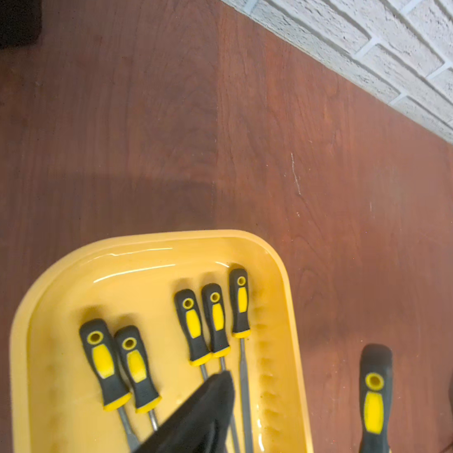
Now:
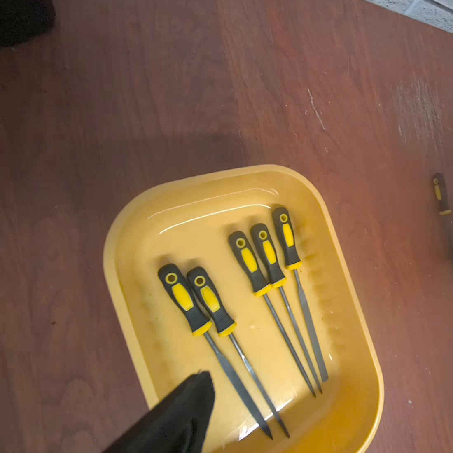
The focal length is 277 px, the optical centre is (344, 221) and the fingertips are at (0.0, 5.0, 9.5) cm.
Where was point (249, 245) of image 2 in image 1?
[197, 306]
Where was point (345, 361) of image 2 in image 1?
[277, 450]
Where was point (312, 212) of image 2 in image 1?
[272, 280]
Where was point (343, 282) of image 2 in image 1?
[291, 358]
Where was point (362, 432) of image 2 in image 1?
out of view
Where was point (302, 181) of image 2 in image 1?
[268, 250]
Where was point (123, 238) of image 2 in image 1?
[49, 292]
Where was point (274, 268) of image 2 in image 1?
[220, 335]
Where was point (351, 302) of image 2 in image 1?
[295, 381]
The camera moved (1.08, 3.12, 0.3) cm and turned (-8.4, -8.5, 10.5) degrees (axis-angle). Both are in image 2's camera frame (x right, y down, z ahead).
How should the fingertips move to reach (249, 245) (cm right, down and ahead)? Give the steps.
In image 1: (197, 306)
Lens distortion: small, but non-square pixels can throw off triangulation
Depth ~ 26.8 cm
Right of the camera ~ -9.1 cm
Down from the camera ~ 2.1 cm
From the fingertips = (right, down, depth) - fingertips = (-9.1, 2.1, 26.8) - (0.0, 5.0, 9.5) = (-9.1, -2.9, 17.3) cm
Between the fingers? no
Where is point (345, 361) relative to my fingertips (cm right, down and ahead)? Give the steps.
In image 1: (277, 450)
Lens distortion: small, but non-square pixels can throw off triangulation
Depth ~ 29.0 cm
Right of the camera ~ 0.2 cm
Down from the camera ~ 13.7 cm
From the fingertips = (right, down, depth) - fingertips = (0.2, 13.7, 29.0) - (0.0, 5.0, 9.5) = (0.2, 8.7, 19.5) cm
Between the fingers? no
